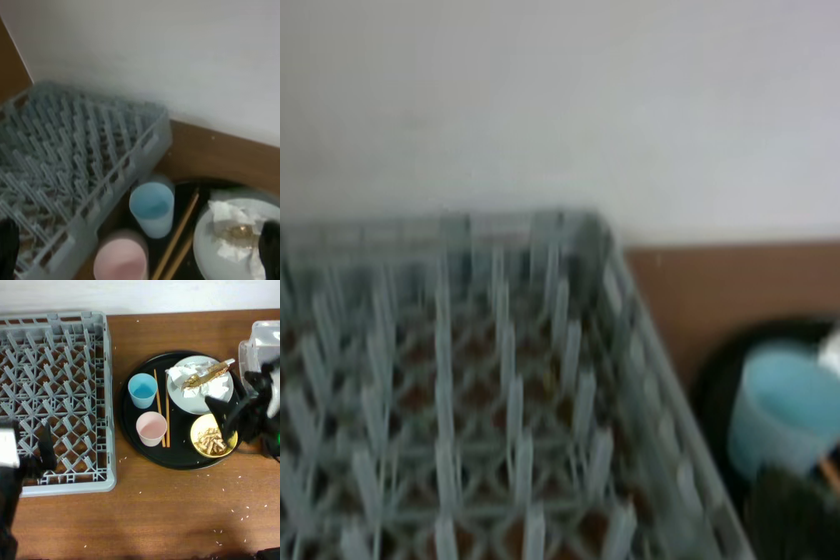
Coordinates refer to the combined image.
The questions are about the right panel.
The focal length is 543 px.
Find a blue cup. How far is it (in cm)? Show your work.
Pixel: (789, 408)
Endpoints: (730, 461), (823, 369)
Span in the image = √((823 − 730)² + (461 − 369)²) = 131 px
Actual span ≈ 9.9 cm
Distance from the camera = focal length × actual span ÷ span in the image = 543 × 9.9 ÷ 131 = 41.0 cm
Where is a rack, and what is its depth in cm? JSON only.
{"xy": [389, 384], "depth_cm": 48.4}
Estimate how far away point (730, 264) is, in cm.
64.9
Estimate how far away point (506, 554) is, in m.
0.38
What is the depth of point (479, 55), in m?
0.52
